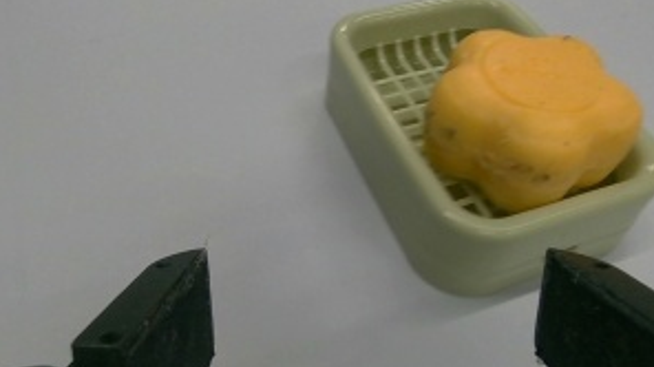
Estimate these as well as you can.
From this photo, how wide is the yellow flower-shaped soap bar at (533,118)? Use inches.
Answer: 2.4 in
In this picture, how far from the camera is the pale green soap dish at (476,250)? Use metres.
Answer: 0.144 m
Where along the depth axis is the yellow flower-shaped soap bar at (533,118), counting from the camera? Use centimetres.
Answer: 13.7 cm
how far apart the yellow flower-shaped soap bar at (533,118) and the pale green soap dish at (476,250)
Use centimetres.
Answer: 4.1 cm
